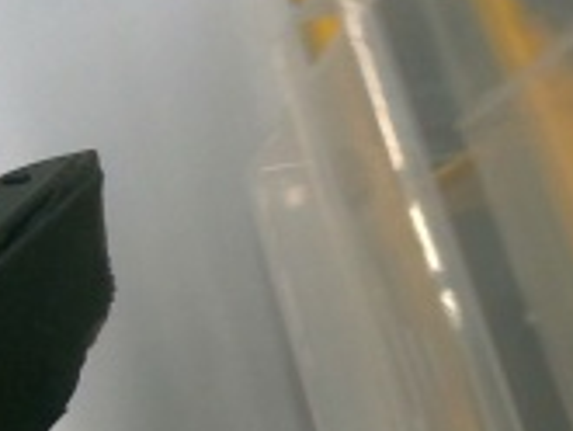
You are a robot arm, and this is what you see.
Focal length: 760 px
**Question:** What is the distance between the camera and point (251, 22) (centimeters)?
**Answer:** Approx. 34.1 cm.

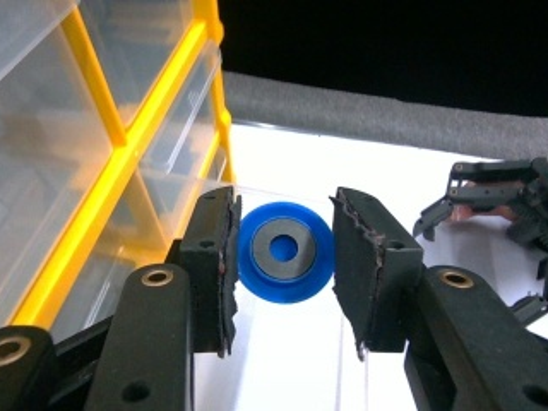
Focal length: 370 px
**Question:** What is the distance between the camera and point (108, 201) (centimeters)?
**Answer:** Approx. 16.1 cm.

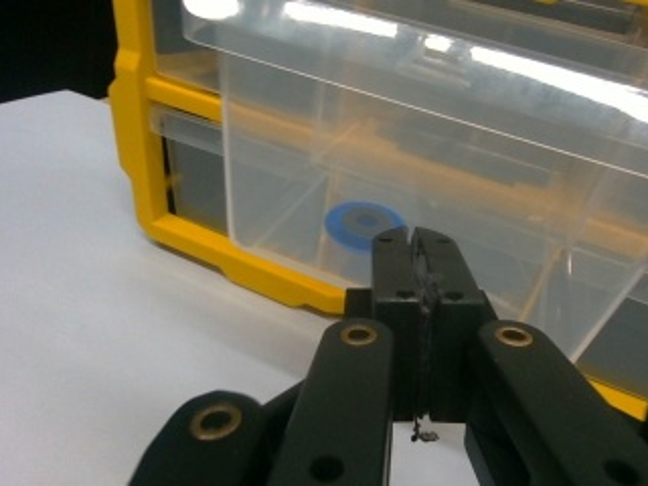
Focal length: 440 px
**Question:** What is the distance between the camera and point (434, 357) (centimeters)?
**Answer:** Approx. 8.0 cm.

